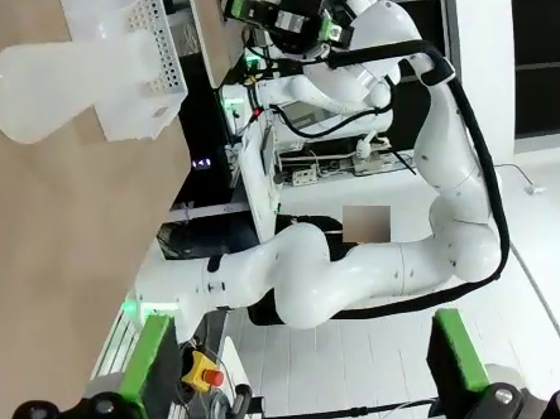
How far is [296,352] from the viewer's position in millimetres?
3055

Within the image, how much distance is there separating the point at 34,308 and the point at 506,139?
15.747 ft

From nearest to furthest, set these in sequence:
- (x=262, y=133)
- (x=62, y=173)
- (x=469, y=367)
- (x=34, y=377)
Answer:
(x=469, y=367) < (x=34, y=377) < (x=62, y=173) < (x=262, y=133)

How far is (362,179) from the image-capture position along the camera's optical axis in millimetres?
4768

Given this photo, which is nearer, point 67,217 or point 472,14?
point 67,217

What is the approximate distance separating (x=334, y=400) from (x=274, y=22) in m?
2.60

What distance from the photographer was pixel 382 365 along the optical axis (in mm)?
2806

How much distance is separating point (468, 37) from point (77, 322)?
4234 millimetres

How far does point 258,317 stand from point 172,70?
202.3 centimetres

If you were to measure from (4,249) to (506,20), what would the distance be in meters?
4.44

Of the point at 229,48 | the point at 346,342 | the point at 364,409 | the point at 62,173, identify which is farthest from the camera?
the point at 346,342

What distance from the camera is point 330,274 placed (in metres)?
0.80

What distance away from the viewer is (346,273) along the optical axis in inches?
31.86

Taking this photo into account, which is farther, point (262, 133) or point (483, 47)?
point (483, 47)

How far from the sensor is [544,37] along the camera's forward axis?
147.88 inches

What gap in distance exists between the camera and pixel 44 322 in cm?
41.6

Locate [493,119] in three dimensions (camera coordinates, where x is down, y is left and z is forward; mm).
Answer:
(-912, -2162, 4238)

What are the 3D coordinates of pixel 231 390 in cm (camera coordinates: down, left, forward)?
(50.5, 13.8, 120.7)

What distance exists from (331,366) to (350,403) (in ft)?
1.07

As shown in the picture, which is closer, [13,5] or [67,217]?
[13,5]

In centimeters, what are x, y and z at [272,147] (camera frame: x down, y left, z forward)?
(-37.2, 4.7, 270.9)

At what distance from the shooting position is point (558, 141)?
170.99 inches

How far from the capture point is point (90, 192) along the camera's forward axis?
55.2cm
